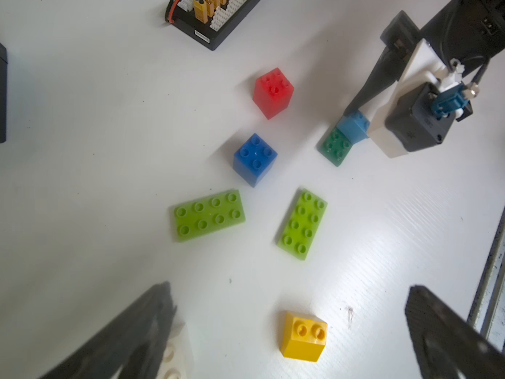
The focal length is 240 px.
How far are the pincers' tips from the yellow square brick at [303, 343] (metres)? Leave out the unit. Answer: 0.144
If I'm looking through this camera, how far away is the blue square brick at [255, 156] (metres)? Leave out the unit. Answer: 0.237
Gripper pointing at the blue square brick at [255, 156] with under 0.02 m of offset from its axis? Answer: No.
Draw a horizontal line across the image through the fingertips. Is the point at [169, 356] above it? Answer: No.
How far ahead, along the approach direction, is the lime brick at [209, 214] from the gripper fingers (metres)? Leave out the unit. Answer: 0.124
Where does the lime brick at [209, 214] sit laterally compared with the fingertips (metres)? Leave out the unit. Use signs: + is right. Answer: -0.077
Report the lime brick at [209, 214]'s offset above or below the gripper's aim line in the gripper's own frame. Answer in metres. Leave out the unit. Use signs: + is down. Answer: 0.062
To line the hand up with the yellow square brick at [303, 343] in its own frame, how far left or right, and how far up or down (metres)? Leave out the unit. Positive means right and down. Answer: 0.012, 0.133
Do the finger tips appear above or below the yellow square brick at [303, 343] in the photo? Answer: Above.
